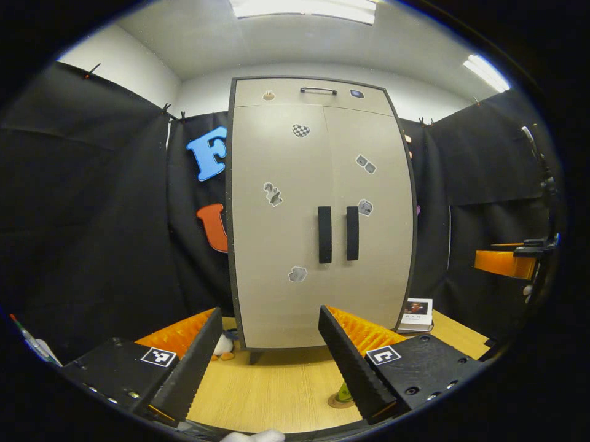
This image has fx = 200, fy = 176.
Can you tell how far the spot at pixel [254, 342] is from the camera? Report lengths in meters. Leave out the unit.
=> 0.463
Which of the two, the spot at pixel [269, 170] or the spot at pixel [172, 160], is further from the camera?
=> spot at pixel [172, 160]
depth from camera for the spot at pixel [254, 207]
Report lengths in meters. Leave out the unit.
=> 0.450
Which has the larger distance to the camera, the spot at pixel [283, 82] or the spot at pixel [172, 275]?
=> spot at pixel [172, 275]
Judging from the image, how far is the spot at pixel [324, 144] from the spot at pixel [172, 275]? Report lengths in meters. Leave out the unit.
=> 0.993
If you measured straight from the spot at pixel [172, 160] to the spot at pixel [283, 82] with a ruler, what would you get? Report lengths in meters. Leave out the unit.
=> 0.797
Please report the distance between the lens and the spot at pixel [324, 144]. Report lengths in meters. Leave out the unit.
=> 0.459
